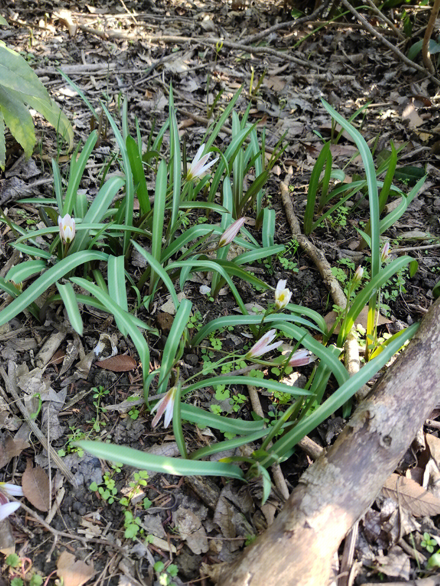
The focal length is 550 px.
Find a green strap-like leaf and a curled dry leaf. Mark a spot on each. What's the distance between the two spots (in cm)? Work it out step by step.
Green strap-like leaf: pixel (158, 461), depth ≈ 44.0 cm
Curled dry leaf: pixel (36, 486), depth ≈ 49.1 cm
Difference in the image plane ≈ 12.0 cm
Depth difference = 49.1 − 44.0 = 5.1 cm
Straight-line distance = √(difference in the image plane² + depth difference²) = √(12.0² + 5.1²) = 13.0 cm
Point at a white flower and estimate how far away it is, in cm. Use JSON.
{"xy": [164, 408], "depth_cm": 47.0}
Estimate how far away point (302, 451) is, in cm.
52.9
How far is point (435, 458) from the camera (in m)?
0.537
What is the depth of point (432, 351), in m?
0.520
